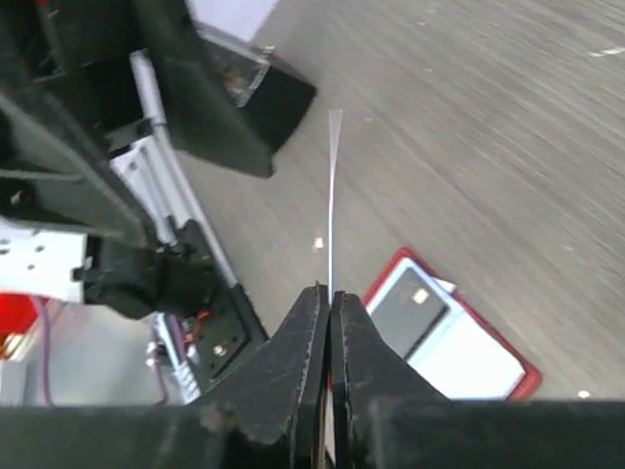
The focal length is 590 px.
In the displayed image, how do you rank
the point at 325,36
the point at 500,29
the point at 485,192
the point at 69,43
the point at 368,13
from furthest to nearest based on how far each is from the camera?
the point at 325,36 → the point at 368,13 → the point at 500,29 → the point at 485,192 → the point at 69,43

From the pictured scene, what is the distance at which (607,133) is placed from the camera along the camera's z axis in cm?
39.8

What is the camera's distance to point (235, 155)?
278 millimetres

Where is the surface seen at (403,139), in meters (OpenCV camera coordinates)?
(0.083, -0.086, 0.529)

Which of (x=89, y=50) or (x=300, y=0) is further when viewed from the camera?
(x=300, y=0)

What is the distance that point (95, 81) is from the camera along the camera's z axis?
277mm

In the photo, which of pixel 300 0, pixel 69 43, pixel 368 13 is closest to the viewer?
pixel 69 43

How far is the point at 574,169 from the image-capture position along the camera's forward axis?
0.408 m

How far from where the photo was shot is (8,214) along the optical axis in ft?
0.826

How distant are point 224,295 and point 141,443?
1.994ft

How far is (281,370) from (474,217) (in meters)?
0.390

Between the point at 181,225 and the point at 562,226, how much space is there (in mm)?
474

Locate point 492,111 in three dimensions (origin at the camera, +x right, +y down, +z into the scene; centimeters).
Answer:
(14.6, -9.9, 47.0)

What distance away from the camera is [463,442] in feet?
0.106

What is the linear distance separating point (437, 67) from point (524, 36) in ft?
0.267

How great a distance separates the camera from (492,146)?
461 millimetres

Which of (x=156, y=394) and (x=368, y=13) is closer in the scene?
(x=368, y=13)

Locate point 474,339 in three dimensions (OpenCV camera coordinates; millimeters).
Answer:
(116, 75, 418)

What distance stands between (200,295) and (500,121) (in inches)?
13.79

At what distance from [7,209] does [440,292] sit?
0.992 ft

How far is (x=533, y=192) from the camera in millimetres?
426

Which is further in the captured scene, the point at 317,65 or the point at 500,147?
the point at 317,65

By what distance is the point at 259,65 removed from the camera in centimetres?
59.3
